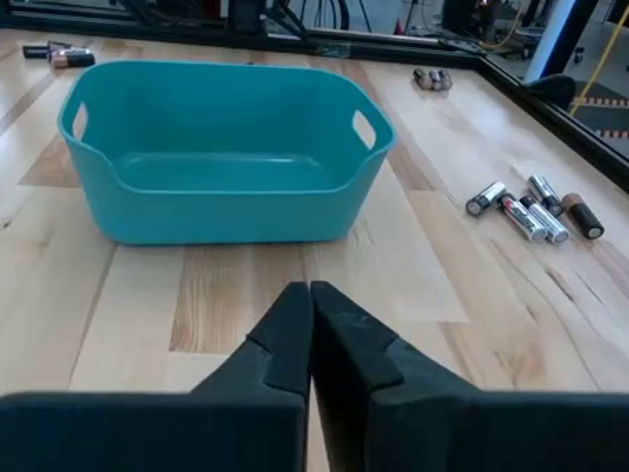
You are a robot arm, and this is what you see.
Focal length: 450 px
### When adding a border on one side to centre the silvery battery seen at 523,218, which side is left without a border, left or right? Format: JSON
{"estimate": "left"}

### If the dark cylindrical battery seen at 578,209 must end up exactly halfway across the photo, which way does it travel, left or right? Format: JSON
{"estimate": "left"}

